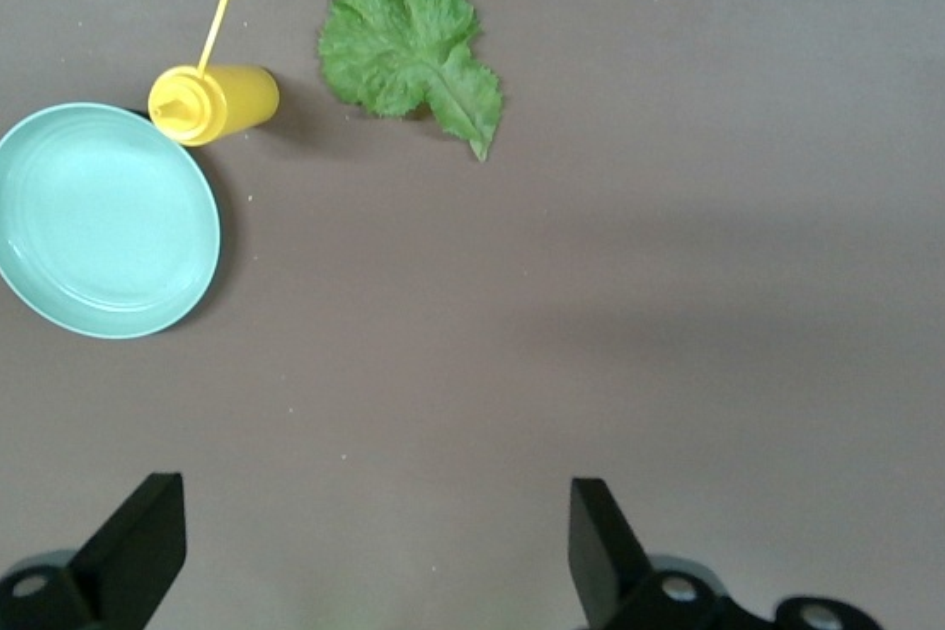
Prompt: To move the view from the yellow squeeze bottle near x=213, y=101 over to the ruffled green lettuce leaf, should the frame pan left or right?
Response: Right

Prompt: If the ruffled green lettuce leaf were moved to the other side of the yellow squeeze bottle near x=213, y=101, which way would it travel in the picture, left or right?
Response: Left

